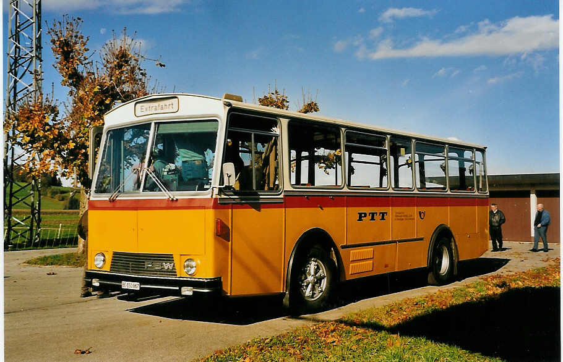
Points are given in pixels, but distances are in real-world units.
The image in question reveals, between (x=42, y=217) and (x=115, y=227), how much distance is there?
50.0m

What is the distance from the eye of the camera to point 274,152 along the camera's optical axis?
8523 mm

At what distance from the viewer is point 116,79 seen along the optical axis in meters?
17.3

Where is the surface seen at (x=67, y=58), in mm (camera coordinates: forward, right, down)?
(17141, -6513, -3731)

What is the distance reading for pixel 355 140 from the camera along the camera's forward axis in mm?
10234

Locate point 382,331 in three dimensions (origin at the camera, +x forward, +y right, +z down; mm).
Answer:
(7152, 1275, 1910)

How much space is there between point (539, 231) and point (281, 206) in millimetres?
16475

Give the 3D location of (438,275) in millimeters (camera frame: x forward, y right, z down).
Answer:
(12469, 3480, 2085)

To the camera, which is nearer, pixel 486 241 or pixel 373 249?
pixel 373 249

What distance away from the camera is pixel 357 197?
396 inches

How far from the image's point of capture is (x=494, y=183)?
2764cm

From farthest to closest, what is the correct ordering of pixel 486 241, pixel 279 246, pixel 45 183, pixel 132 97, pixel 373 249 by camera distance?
1. pixel 45 183
2. pixel 132 97
3. pixel 486 241
4. pixel 373 249
5. pixel 279 246

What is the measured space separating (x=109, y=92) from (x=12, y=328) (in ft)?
33.9

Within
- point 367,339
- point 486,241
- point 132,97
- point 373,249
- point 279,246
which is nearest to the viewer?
point 367,339

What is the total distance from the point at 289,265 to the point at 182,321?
176cm

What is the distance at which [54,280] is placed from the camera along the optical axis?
13453mm

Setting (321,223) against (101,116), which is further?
(101,116)

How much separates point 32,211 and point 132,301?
47.0 ft

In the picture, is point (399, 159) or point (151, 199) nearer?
point (151, 199)

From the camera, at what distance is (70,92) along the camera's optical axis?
1769 centimetres

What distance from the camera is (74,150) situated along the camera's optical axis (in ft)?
52.8

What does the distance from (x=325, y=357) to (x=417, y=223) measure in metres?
6.27

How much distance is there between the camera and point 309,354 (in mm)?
6129
